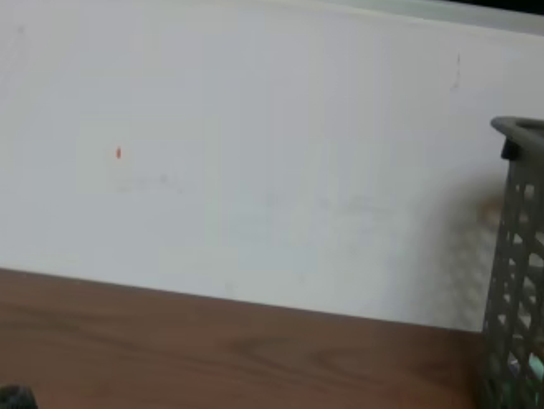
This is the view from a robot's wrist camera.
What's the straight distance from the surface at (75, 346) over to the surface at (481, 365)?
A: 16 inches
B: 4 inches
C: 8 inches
A
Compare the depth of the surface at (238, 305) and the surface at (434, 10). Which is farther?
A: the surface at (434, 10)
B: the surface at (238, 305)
B
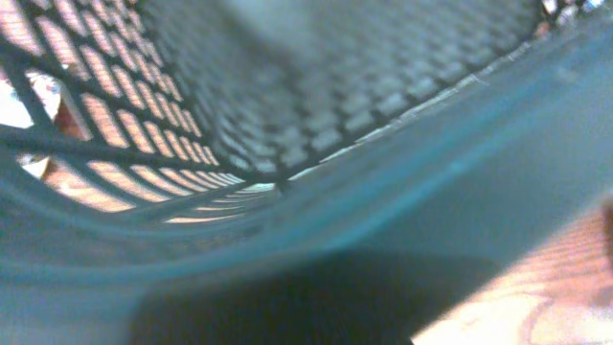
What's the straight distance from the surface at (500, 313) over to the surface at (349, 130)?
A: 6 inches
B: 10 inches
B
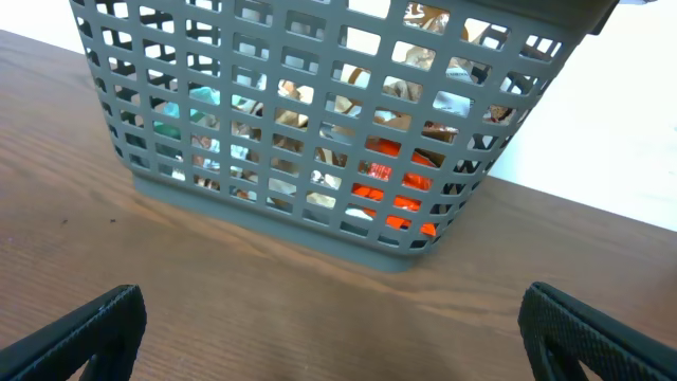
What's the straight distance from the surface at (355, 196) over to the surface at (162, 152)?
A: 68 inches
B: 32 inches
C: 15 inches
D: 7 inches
D
